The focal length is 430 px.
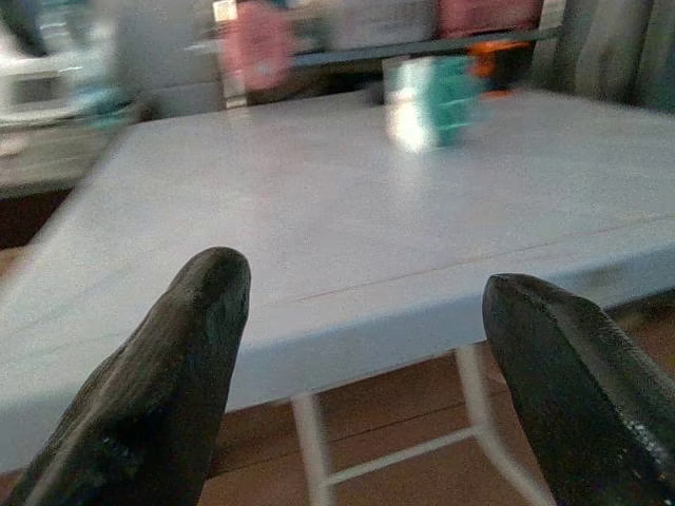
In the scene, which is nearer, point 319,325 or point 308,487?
point 319,325

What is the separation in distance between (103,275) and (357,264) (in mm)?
181

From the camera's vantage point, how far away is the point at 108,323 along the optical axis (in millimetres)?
250

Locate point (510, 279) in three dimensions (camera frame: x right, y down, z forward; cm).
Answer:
(3.9, 0.7, 9.6)

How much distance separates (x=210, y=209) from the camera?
39.9 cm

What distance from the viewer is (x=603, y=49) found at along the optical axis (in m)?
0.91

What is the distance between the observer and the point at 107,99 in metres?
0.83

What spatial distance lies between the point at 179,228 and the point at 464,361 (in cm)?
64.4

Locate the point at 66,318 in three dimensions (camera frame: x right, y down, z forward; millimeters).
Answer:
(-166, 42, 259)

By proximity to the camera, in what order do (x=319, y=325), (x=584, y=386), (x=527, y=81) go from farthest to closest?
(x=527, y=81), (x=319, y=325), (x=584, y=386)

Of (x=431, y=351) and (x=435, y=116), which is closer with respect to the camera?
(x=431, y=351)

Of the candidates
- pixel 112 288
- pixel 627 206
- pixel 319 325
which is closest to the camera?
pixel 319 325

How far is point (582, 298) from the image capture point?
0.08 m

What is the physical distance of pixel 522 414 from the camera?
8.4 centimetres

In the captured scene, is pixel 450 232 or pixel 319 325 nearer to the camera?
pixel 319 325

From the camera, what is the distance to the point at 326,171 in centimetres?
47.3

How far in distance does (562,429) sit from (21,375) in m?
0.25

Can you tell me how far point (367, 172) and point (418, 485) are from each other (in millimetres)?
724

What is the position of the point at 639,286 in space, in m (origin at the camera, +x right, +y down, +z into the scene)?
(0.209, 0.025, 0.294)

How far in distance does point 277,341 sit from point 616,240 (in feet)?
0.79

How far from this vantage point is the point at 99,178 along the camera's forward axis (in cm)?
52.9

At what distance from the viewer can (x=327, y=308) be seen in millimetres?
251

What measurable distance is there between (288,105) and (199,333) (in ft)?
2.80
